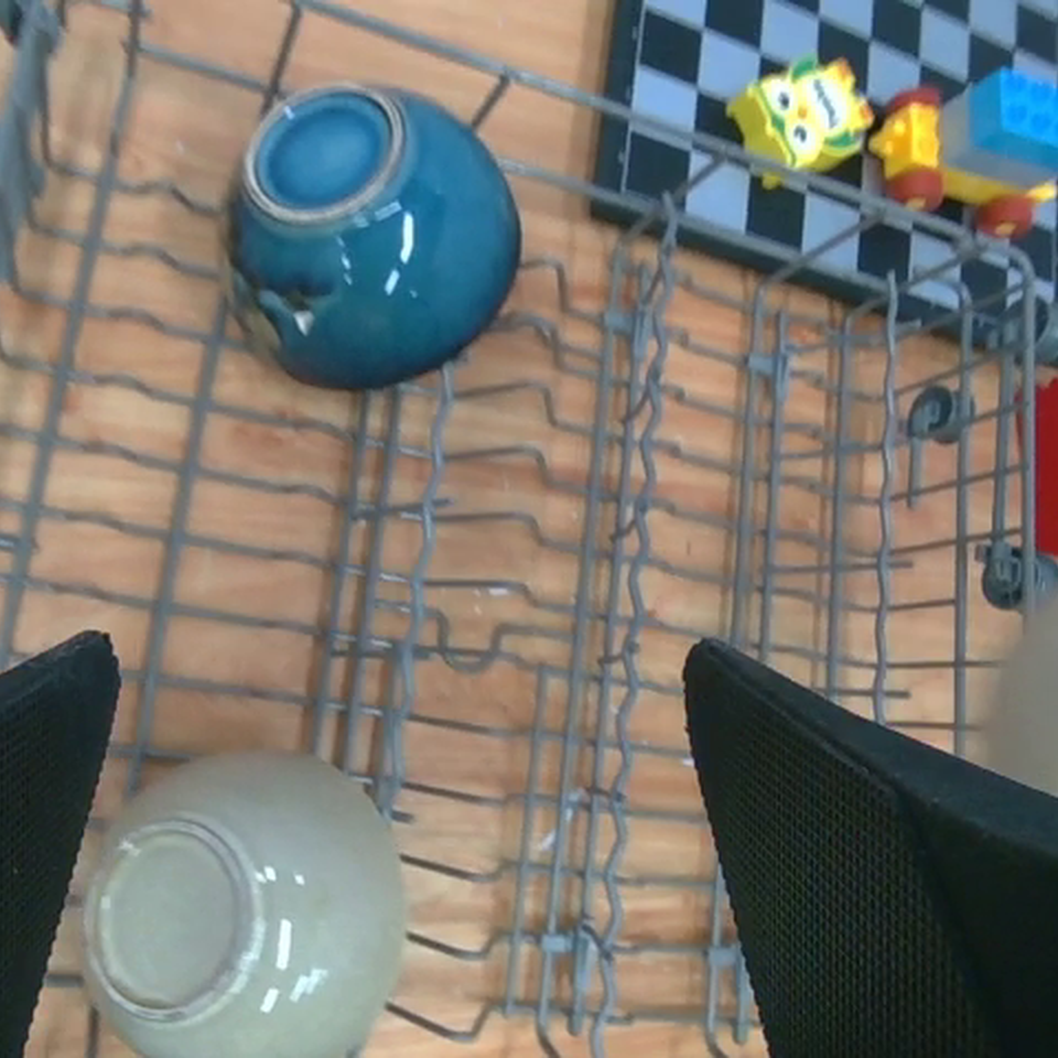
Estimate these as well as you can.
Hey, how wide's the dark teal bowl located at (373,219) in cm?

about 11.0 cm

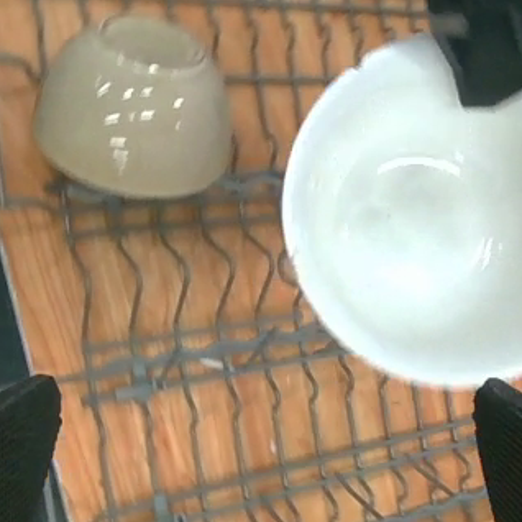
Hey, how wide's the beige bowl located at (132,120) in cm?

about 10.3 cm

